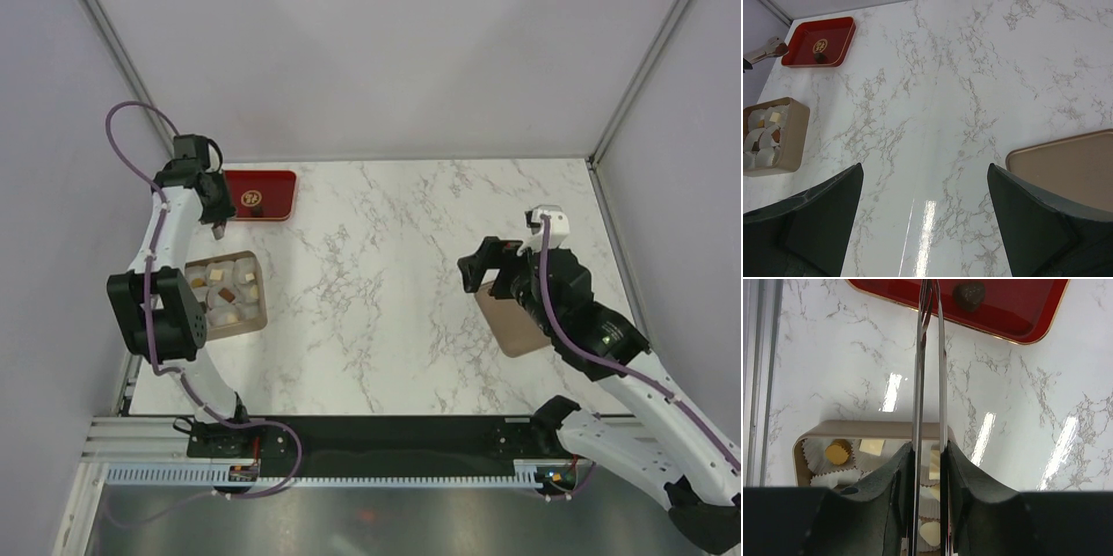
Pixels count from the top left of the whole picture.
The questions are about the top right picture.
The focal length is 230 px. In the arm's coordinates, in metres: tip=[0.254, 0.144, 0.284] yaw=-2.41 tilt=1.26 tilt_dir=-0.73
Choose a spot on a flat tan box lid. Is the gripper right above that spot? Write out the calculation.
Flat tan box lid: pixel (1067, 168)
Going straight down, the gripper lands at: (978, 206)
Error right in the image ~ 0.145 m
Error up in the image ~ 0.052 m
Image right, in the arm's axes = (cos(yaw), sin(yaw)) = (cos(-2.41), sin(-2.41)) = (-0.744, -0.668)
Image up, in the arm's axes = (-sin(yaw), cos(yaw)) = (0.668, -0.744)
Move = error right * image right + error up * image up = 0.145 * (-0.744, -0.668) + 0.052 * (0.668, -0.744) = (-0.073, -0.136) m
New position = tip + move = (0.254, 0.144) + (-0.073, -0.136) = (0.181, 0.008) m
Distance to move = sqrt((-0.073)**2 + (-0.136)**2) = 0.154 m
Lined up (within 0.02 m)? 0.154 >= 0.02, so no
